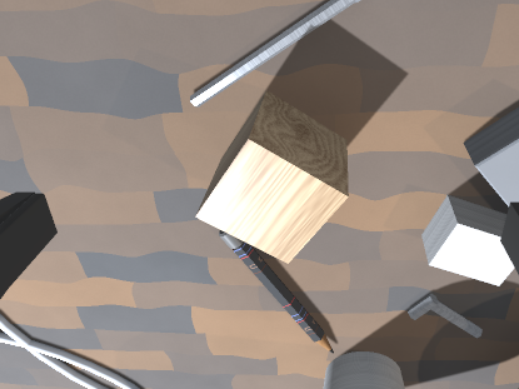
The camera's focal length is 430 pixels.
How far ahead of the fingertips, along the gripper's axis, is the hex key at pixel [444, 313] (metres)?
0.10 metres.
How far ahead of the fingertips, along the gripper's axis, is the block at pixel [278, 180] (metres)?
0.06 metres.
How far ahead of the fingertips, along the gripper's axis, is the block at pixel [468, 242] (metres)?
0.08 metres.
